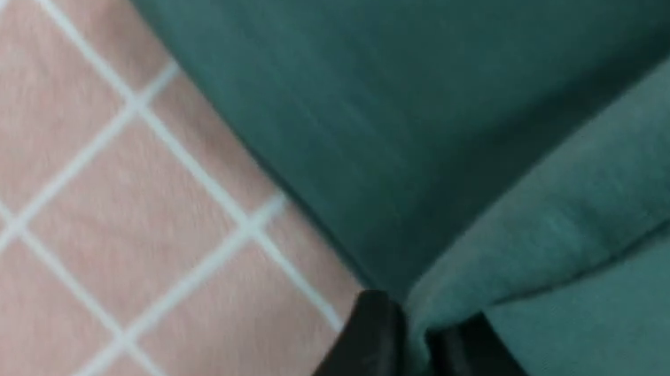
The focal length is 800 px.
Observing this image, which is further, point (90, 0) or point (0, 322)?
point (0, 322)

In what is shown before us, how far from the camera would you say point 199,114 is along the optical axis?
192 millimetres

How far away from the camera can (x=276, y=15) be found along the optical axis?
0.176 m

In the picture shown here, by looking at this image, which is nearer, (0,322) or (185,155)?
(185,155)

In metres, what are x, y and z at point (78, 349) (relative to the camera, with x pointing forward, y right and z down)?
(0.218, -0.067, 0.042)

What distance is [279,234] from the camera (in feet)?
0.642

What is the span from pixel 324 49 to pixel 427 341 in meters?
0.089

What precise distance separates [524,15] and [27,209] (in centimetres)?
13.2

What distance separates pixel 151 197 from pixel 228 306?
3.3cm

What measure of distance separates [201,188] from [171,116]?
1.9cm

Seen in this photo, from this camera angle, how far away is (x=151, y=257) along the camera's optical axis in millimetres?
206

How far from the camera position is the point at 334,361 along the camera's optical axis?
95 millimetres

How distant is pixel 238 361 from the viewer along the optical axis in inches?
8.17

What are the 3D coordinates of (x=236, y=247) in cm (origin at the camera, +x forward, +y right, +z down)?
(19.9, -2.4, 1.4)

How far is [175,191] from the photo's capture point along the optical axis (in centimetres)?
19.9

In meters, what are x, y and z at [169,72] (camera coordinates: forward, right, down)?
(0.191, -0.039, -0.027)

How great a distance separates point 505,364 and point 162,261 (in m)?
0.129

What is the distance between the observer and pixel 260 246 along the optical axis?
0.649 feet

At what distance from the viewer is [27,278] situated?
21.6 cm

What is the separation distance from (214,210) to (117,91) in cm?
3.7
